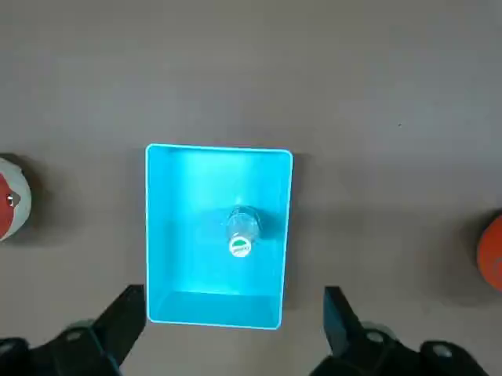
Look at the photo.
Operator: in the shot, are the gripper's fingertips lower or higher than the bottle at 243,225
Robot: Lower
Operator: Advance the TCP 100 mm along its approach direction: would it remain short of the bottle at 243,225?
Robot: Yes
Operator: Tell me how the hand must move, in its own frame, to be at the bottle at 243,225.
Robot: 12 mm to the left, 45 mm down and 334 mm forward
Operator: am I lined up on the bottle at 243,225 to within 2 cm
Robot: No
